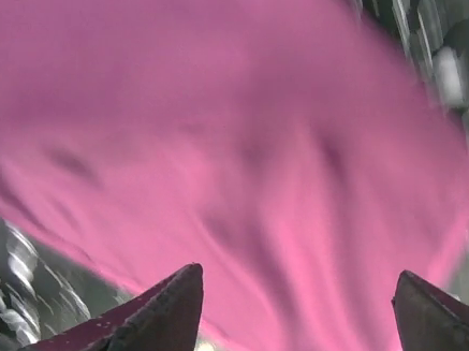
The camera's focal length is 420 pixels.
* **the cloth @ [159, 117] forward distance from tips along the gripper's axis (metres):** 0.140
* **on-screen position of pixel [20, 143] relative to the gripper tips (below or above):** above
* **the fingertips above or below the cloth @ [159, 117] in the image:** below
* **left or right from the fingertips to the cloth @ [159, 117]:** left
